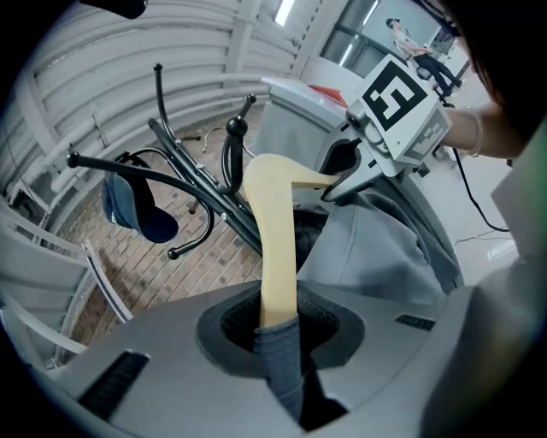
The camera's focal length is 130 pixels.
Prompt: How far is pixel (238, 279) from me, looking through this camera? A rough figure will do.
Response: About 580 mm

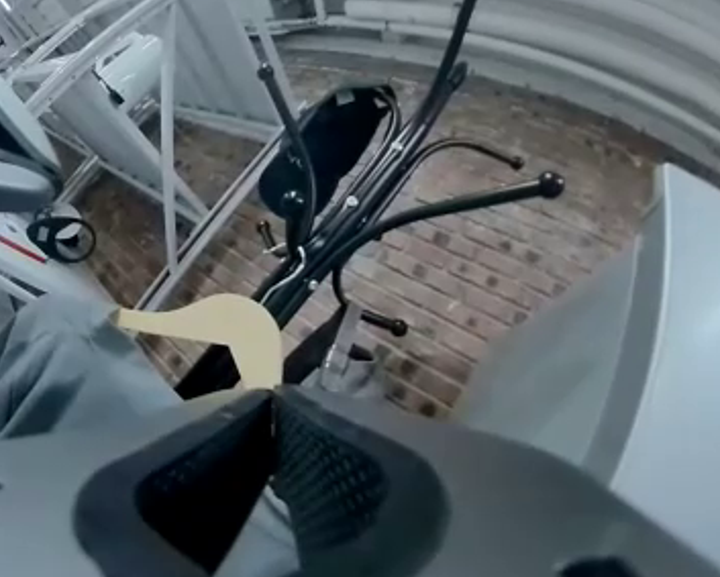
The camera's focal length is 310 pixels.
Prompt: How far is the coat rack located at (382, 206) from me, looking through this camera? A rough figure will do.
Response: About 367 mm

